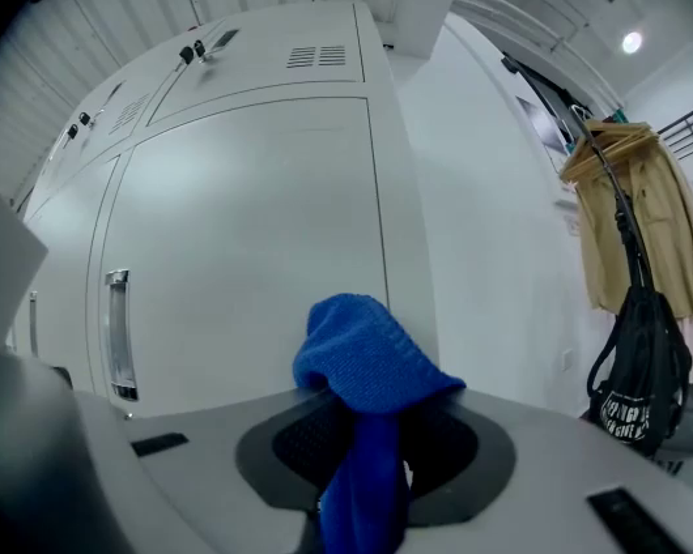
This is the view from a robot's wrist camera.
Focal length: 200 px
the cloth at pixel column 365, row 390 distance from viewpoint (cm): 7.6
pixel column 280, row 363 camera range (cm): 11.4
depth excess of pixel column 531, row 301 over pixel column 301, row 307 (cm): 43.8
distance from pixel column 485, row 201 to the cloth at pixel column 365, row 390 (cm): 82.3
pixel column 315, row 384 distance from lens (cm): 9.1
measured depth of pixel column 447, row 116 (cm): 70.2
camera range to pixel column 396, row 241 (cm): 12.8
